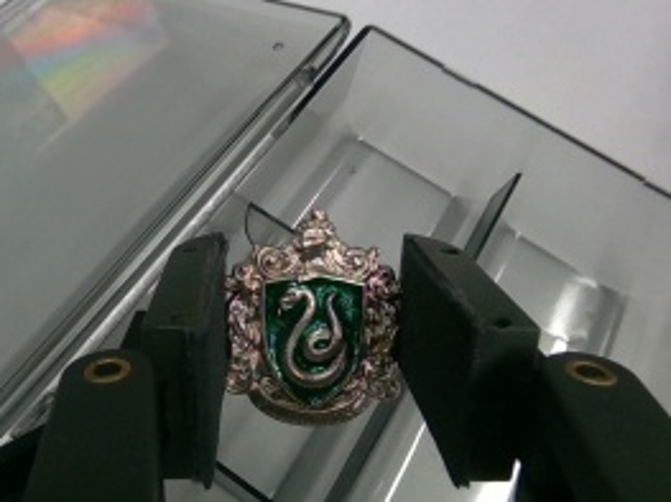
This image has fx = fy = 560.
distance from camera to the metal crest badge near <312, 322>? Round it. It's about 3 in away.
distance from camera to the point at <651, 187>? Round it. It's about 6 in away.
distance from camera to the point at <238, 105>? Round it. It's about 8 in away.
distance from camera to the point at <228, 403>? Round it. It's about 6 in away.
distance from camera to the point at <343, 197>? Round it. It's about 7 in away.
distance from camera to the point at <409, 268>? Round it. It's about 4 in away.
